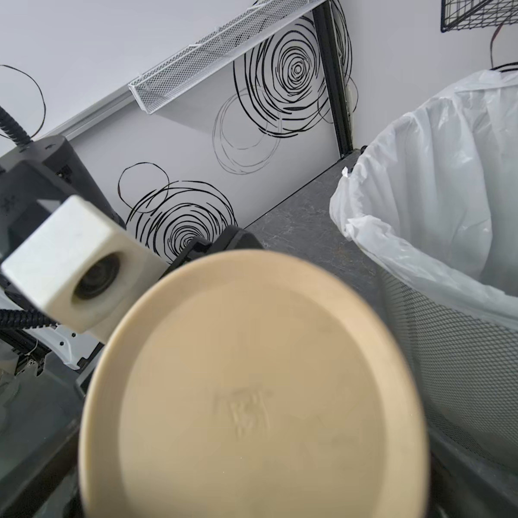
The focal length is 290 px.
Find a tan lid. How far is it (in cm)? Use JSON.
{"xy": [273, 382], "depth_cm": 7.1}
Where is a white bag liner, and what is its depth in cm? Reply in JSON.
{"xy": [514, 177], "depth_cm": 29.3}
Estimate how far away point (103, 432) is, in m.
0.069
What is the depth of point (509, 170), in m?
0.293
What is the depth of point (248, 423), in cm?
6.9
